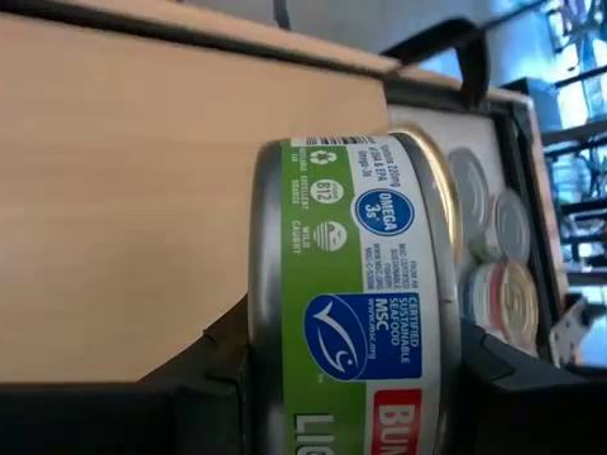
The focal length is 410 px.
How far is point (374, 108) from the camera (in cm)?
26.0
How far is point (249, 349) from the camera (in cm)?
6.9
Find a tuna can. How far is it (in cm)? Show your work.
Position in the image: (353, 301)
Edges: (249, 295), (455, 292)
Size in pixels = √((455 − 249)² + (295 − 292)²) = 206 px
Actual size ≈ 3.4 cm
Depth = focal length × actual size ÷ size in pixels = 410 × 3.4 ÷ 206 = 6.8 cm
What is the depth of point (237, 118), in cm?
18.6
